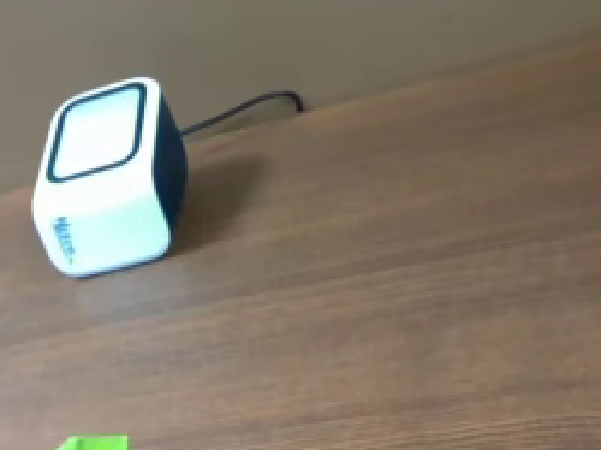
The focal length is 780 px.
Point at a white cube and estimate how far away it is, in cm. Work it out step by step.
Pixel: (111, 186)
Edge pixels: (34, 198), (187, 157)
Apparent size = sqrt((187 - 34)**2 + (198 - 157)**2) = 158 px
Real size ~ 11.2 cm
Distance from the camera = focal length * real size / apparent size = 780 * 11.2 / 158 = 55.3 cm
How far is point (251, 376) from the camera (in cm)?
38.6
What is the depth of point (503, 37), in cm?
60.3
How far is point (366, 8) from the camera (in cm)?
60.3
